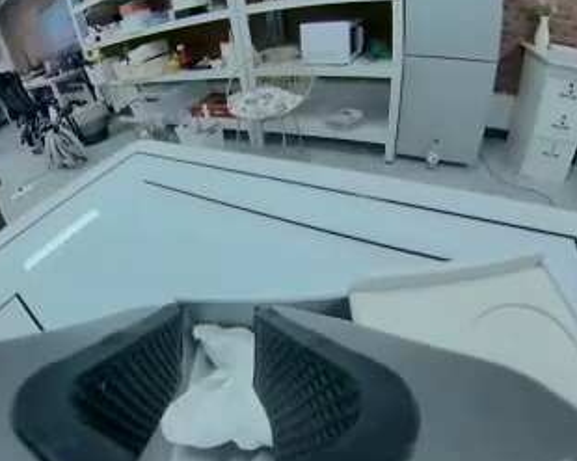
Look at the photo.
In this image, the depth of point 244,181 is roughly 1.3 feet.
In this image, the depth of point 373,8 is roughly 5.3 feet.
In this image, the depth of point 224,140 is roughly 7.4 feet.
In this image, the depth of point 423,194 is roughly 1.1 feet.
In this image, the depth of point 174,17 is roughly 5.2 feet.
